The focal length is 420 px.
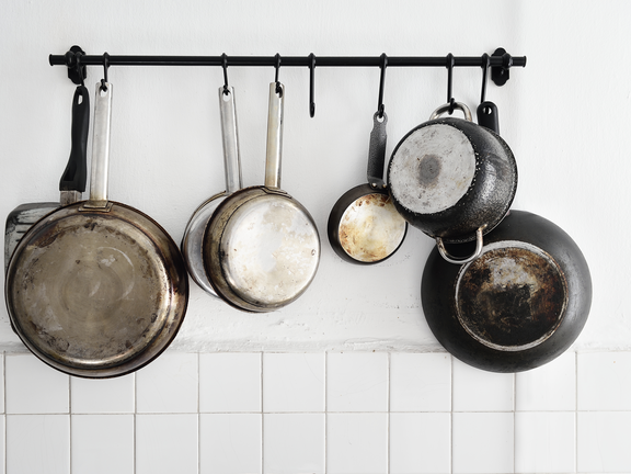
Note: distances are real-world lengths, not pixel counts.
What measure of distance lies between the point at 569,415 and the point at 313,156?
2.50 ft

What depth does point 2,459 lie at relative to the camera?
0.84 meters

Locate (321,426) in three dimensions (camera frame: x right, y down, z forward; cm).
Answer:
(1, 39, 86)

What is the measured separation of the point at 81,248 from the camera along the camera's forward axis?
743 mm

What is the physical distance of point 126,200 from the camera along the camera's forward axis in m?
0.84

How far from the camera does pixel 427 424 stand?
875 mm

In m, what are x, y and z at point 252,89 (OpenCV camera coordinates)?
(-0.13, -0.30, 0.84)

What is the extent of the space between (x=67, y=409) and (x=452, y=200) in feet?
2.80

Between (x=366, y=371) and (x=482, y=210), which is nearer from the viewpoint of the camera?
(x=482, y=210)

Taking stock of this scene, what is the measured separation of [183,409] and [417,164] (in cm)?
67

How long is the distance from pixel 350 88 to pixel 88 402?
83cm

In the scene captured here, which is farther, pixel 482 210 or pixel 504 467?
pixel 504 467

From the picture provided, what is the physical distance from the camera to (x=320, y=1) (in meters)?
0.84

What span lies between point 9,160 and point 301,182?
59 centimetres

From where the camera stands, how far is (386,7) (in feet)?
2.76

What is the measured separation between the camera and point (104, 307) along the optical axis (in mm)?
753

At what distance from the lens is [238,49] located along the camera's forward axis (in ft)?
2.74

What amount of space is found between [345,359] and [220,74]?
63 centimetres

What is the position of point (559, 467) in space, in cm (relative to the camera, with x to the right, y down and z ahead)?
(51, 49, 88)

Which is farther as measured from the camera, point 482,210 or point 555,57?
point 555,57

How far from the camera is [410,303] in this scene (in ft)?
2.86
